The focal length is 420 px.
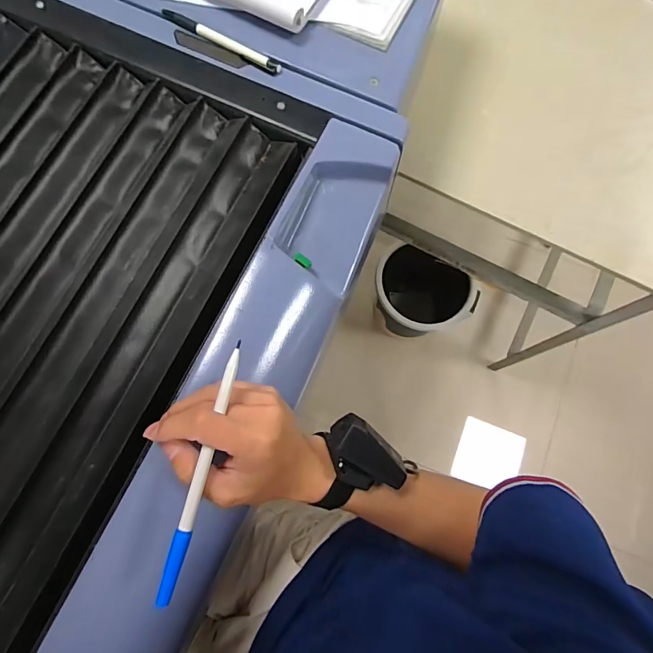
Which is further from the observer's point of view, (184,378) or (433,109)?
(433,109)

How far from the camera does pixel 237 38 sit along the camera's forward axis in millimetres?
428

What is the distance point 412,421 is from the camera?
1231 mm

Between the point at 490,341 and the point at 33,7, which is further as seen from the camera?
the point at 490,341

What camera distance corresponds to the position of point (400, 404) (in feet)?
4.017

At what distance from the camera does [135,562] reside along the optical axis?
31.2 cm

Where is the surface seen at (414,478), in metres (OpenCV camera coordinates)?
(0.080, 0.138, 0.383)

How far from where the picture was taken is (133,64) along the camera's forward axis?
42.7 centimetres

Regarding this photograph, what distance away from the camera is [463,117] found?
27.18 inches

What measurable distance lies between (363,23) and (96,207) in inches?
12.83

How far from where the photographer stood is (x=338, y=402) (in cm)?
113.9

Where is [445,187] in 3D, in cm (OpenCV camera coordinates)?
(18.4, -21.5, 65.2)

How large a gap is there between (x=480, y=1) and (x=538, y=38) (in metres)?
0.126

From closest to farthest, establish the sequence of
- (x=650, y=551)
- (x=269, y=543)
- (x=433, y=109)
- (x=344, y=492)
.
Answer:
(x=344, y=492)
(x=269, y=543)
(x=433, y=109)
(x=650, y=551)

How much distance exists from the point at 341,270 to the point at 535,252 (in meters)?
1.175

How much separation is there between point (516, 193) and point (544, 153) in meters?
0.098

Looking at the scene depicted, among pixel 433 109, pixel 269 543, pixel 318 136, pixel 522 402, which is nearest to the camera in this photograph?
pixel 318 136

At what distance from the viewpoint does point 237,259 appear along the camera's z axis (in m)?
0.380

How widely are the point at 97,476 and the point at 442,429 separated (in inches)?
42.29

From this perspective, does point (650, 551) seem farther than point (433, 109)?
Yes

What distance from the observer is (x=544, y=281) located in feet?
4.102

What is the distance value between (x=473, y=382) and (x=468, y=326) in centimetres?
17.4

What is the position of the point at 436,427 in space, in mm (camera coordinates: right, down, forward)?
(328, 299, 1251)
